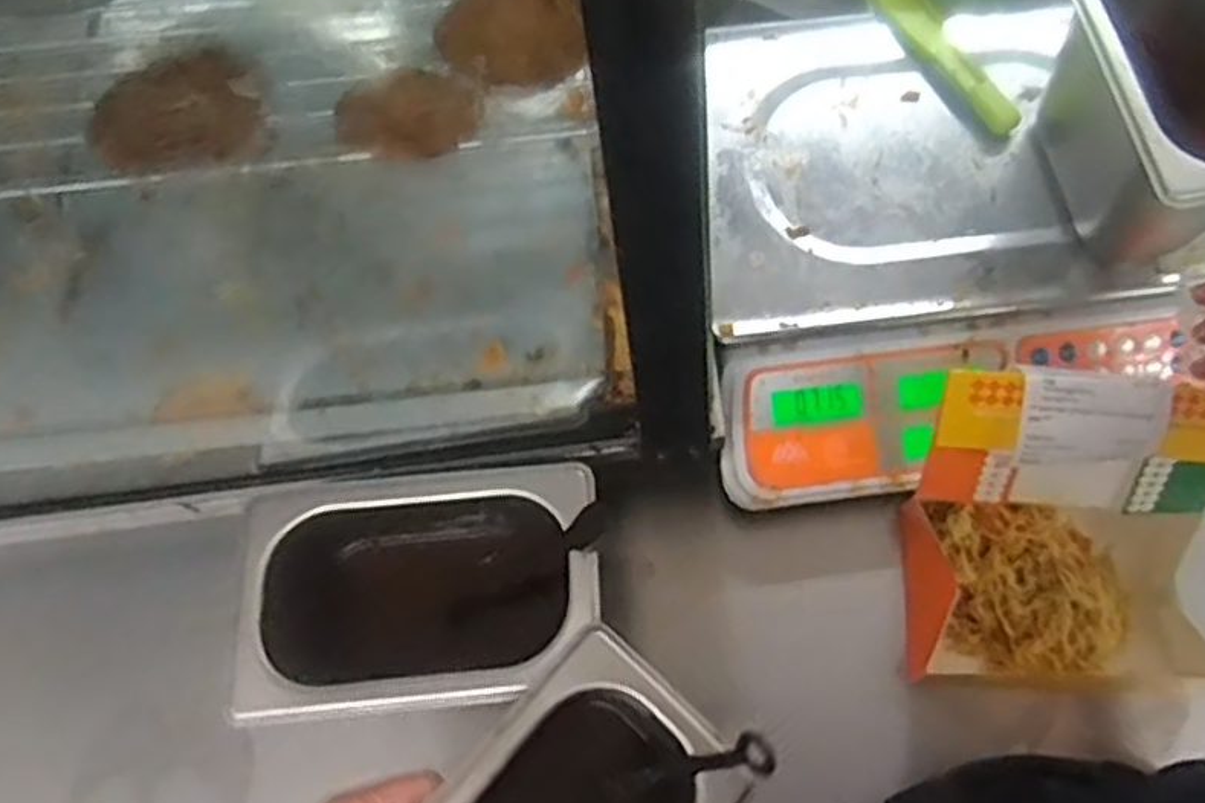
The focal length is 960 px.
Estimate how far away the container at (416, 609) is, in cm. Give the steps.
Edge pixels: (238, 606), (599, 576)
Real size ≈ 19.3 cm
Size in pixels = sqrt((599 - 238)^2 + (606 - 576)^2) = 362 px
Distance = focal length * real size / size in pixels = 960 * 19.3 / 362 = 51.2 cm
